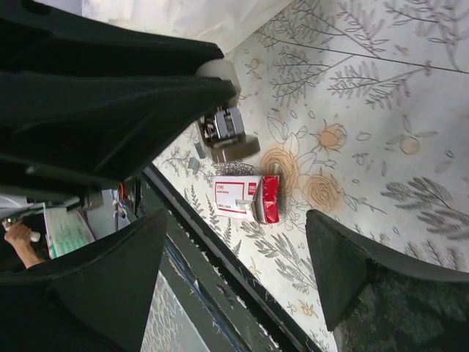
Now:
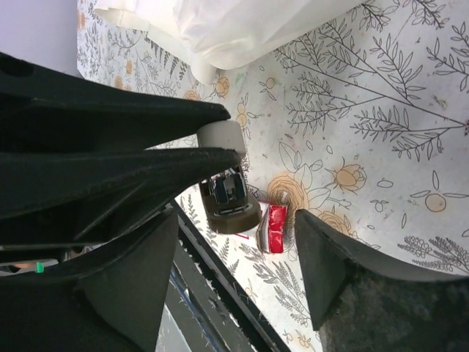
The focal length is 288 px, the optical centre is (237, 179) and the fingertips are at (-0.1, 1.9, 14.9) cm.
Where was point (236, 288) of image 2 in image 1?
[242, 273]
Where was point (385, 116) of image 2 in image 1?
[356, 73]
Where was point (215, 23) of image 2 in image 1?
[198, 10]
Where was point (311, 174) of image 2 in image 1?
[298, 141]
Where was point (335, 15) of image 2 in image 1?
out of view
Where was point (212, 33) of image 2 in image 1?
[196, 19]
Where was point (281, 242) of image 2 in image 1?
[276, 211]
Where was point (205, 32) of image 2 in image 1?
[190, 20]
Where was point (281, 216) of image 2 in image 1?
[274, 185]
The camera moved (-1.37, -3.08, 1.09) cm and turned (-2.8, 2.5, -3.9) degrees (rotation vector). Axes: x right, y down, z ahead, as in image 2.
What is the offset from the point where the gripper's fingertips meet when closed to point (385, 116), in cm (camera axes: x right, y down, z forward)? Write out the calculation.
Same point in image 1: (356, 73)
Lens distortion: small
With the camera's turn undone = (356, 73) rotated by (2.8, -2.5, 3.9) degrees = (351, 67)
Shift in y = 67 - 116 = -49 px
Pixels from centre = 67 - 179 = -112 px
Depth = (focal length * move down - pixels from centre * move ahead) / shift = (288 * (-3.08) - (-112) * 1.09) / (-49) = (-887.04 - (-122.08)) / (-49) = -764.96 / (-49) = 15.6 cm
Right of the camera = (x - centre x) * depth / focal length = (385 - 237) * 15.6 / 288 = 8.0 cm
Down from the camera = (y - centre y) * depth / focal length = (116 - 179) * 15.6 / 288 = -3.4 cm
From the fingertips = (right, down, depth) - fingertips = (8.0, -3.4, 15.6) - (-0.1, 1.9, 14.9) = (8.1, -5.3, 0.7) cm
Between the fingers? no
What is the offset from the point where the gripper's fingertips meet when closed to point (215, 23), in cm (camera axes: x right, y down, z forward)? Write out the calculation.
Same point in image 1: (198, 10)
Lens distortion: small
With the camera's turn undone = (198, 10) rotated by (2.8, -2.5, 3.9) degrees = (196, -13)
Shift in y = -13 - 23 = -36 px
Pixels from centre = -13 - 179 = -192 px
Depth = (focal length * move down - pixels from centre * move ahead) / shift = (288 * (-3.08) - (-192) * 1.09) / (-36) = (-887.04 - (-209.28)) / (-36) = -677.76 / (-36) = 18.8 cm
Right of the camera = (x - centre x) * depth / focal length = (215 - 237) * 18.8 / 288 = -1.4 cm
Down from the camera = (y - centre y) * depth / focal length = (23 - 179) * 18.8 / 288 = -10.2 cm
From the fingertips = (right, down, depth) - fingertips = (-1.4, -10.2, 18.8) - (-0.1, 1.9, 14.9) = (-1.3, -12.1, 3.9) cm
Between the fingers? no
